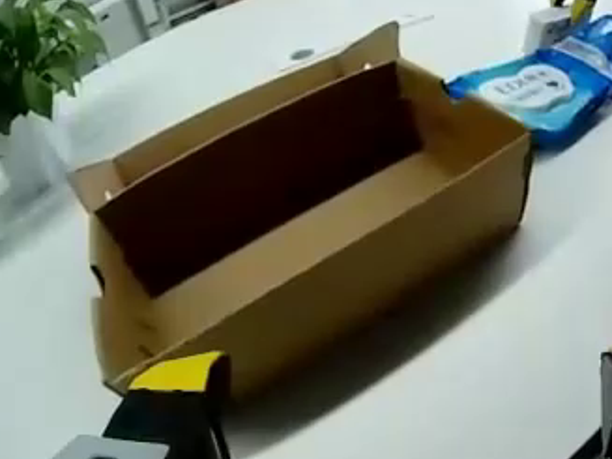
(1) distance camera the point at (538, 124)
Use a full sentence.
Solution: The point at (538, 124) lies at roughly 0.298 metres from the camera.
(2) What's farther from the viewpoint: the point at (79, 178) or the point at (599, 353)? Use a full sentence.
Solution: Given the point at (79, 178) and the point at (599, 353), the farther one from the lens is the point at (79, 178).
(3) Which one is closer up, the point at (143, 240) or the point at (206, 444)? Use a full sentence.
Solution: Looking at the point at (143, 240) and the point at (206, 444), the camera sits closer to the point at (206, 444).
(4) Are the camera and the point at (448, 444) separated by more than 0.1 metres?
Solution: yes
(5) Depth of the point at (300, 366) from the viewer? Use a full sentence.
Solution: Judging by eye, the point at (300, 366) is 0.240 metres from the camera.
